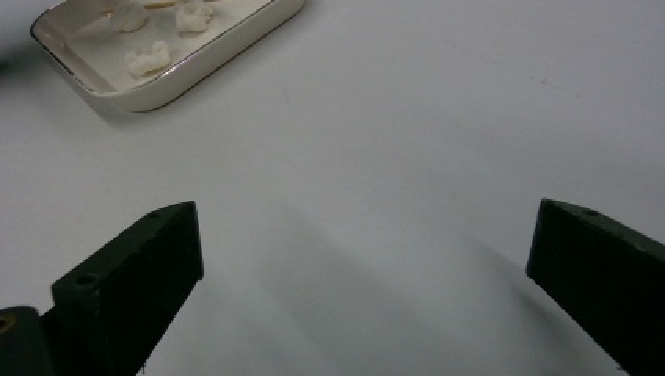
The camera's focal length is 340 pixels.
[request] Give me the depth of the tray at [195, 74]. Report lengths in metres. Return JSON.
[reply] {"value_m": 0.181}
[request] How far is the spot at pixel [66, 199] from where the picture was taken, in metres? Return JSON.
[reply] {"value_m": 0.154}
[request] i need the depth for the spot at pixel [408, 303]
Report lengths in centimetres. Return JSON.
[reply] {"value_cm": 10.5}
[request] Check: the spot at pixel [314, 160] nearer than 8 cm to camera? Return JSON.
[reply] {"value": false}
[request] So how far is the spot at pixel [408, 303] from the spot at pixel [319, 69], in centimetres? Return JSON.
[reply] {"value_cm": 12.6}
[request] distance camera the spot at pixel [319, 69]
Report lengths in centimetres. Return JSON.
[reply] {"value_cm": 17.9}
